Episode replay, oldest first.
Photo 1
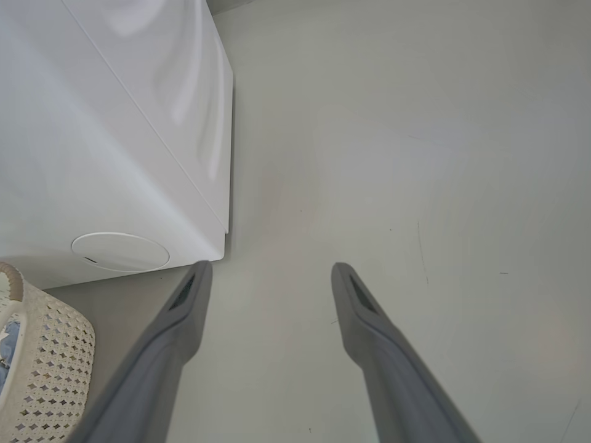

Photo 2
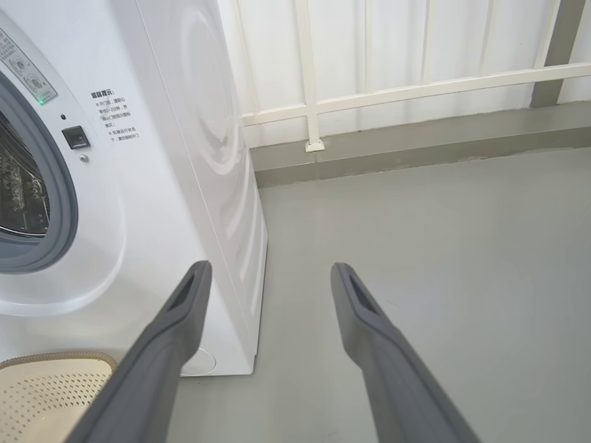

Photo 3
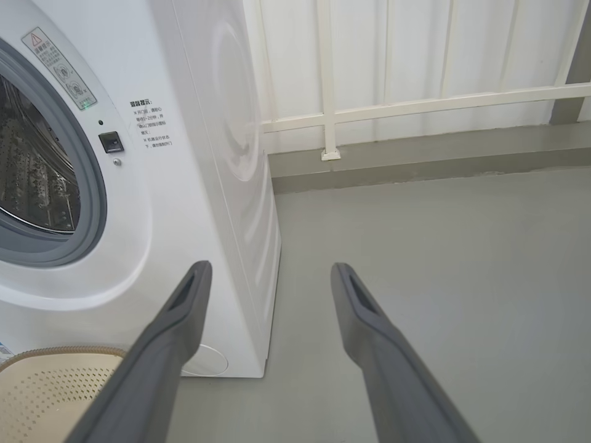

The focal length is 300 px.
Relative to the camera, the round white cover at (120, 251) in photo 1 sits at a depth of 33.2 cm.
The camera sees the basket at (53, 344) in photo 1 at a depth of 30.0 cm.
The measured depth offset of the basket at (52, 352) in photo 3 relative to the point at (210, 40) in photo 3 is 12.3 cm.
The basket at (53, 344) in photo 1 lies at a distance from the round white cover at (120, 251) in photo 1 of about 12.2 cm.
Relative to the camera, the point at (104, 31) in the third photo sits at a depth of 24.1 cm.
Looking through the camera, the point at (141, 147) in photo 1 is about 23.2 cm away.
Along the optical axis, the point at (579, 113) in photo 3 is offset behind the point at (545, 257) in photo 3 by 46.3 cm.
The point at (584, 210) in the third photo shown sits 82.8 cm from the camera.
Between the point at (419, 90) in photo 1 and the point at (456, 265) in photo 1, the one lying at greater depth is the point at (419, 90) in photo 1.
